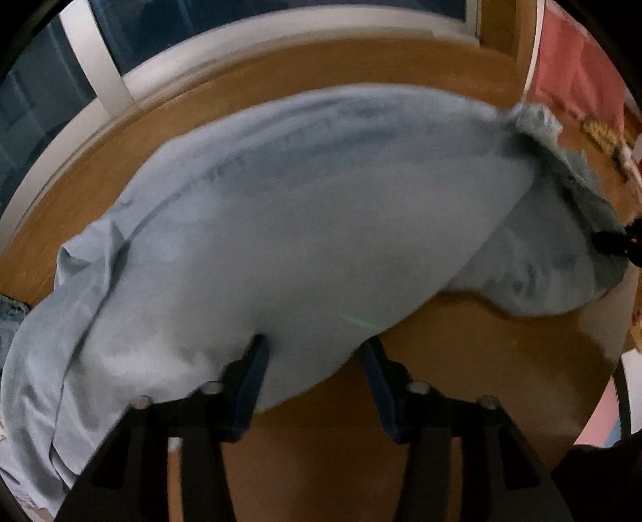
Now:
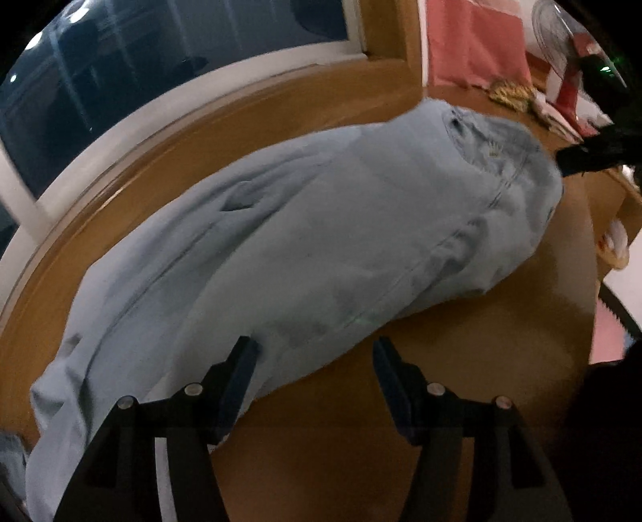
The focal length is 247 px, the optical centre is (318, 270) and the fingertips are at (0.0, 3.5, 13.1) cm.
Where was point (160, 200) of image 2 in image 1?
[246, 101]
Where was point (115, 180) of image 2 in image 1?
[203, 75]
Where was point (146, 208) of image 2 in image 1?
[230, 105]
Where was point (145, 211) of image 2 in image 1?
[228, 107]
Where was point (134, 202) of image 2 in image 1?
[219, 97]
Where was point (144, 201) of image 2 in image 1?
[230, 99]
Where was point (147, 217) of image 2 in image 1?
[229, 113]
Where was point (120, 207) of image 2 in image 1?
[203, 99]
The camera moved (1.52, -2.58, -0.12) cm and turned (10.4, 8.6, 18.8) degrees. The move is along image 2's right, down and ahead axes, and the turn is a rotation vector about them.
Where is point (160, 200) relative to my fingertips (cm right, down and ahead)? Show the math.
In image 1: (246, 101)
Lens distortion: too large to triangulate
Depth ≈ 21.7 cm
Right of the camera ≈ -16.9 cm
Down from the camera ≈ -7.5 cm
From the fingertips = (right, down, depth) - fingertips = (-16.9, -7.5, 21.7) - (0.0, 3.5, 13.1) = (-16.9, -11.0, 8.6) cm
Between the fingers? no
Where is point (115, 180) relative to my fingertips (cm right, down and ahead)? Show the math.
In image 1: (203, 75)
Lens distortion: too large to triangulate
Depth ≈ 17.8 cm
Right of the camera ≈ -21.2 cm
Down from the camera ≈ -9.4 cm
From the fingertips = (right, down, depth) - fingertips = (-21.2, -9.4, 17.8) - (0.0, 3.5, 13.1) = (-21.2, -12.9, 4.7) cm
Between the fingers? no
